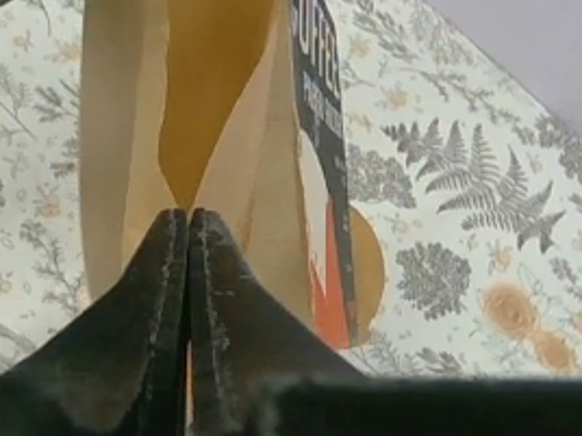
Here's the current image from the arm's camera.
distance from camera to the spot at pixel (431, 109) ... 725 millimeters
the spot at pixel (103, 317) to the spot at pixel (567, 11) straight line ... 668 millimeters
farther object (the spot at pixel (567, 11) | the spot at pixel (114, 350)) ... the spot at pixel (567, 11)
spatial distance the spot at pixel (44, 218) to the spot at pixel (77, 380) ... 535 millimeters
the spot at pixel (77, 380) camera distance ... 77 millimeters
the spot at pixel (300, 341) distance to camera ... 90 millimeters
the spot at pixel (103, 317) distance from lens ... 94 millimeters
